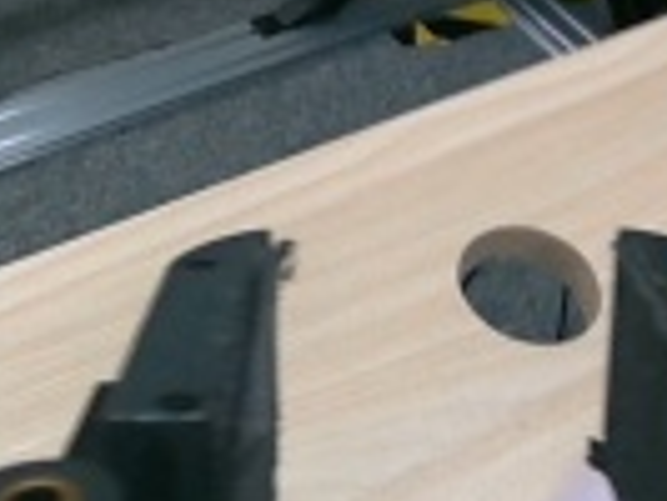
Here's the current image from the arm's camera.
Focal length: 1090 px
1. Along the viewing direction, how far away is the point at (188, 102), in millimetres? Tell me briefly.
From where the picture was taken, the point at (188, 102) is about 1268 millimetres away.
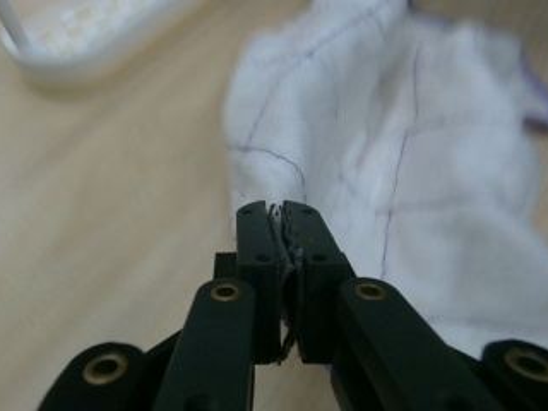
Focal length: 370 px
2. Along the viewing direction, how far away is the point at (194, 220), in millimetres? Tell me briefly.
From where the picture was taken, the point at (194, 220) is about 163 millimetres away.
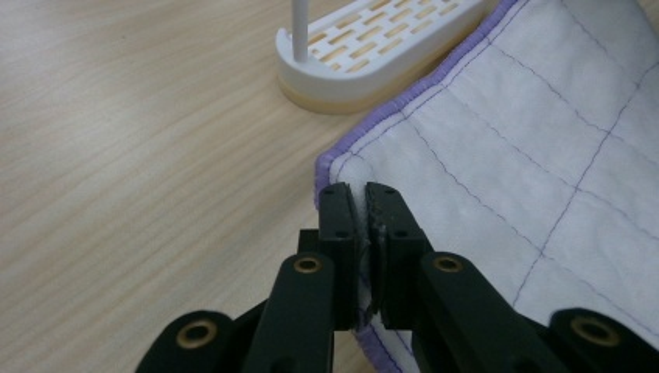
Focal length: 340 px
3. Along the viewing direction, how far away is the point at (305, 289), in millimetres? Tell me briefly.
From where the picture was taken, the point at (305, 289) is about 64 millimetres away.
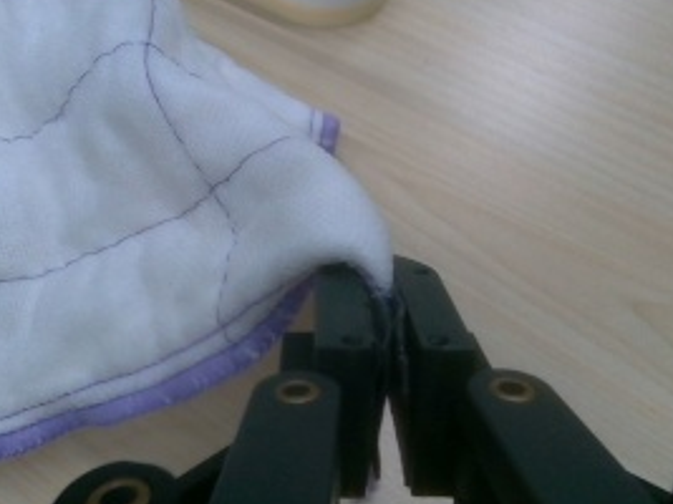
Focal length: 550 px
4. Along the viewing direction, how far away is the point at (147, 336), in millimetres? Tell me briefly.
From where the picture was taken, the point at (147, 336) is about 136 millimetres away.
